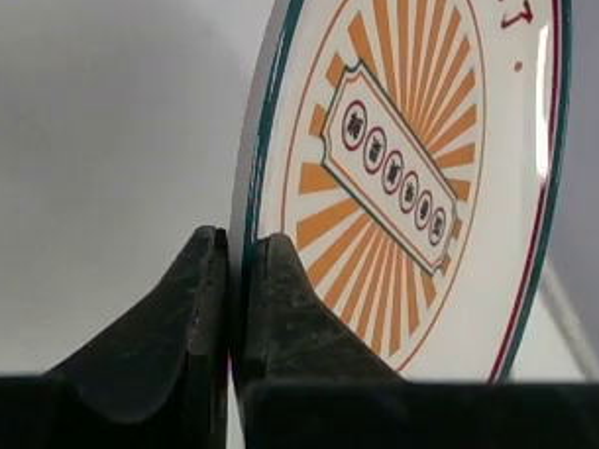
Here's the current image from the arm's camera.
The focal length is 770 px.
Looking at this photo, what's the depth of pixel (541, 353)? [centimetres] Maybe 62.3cm.
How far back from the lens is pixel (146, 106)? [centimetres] The depth is 34.8cm.
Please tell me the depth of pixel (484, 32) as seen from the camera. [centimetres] It's roughly 20.3cm from the lens.
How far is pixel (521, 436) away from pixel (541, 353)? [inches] It comes to 24.5in.
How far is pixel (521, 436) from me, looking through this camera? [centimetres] Pixel (521, 436) sits about 3.3cm away.
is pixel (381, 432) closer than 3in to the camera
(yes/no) Yes.
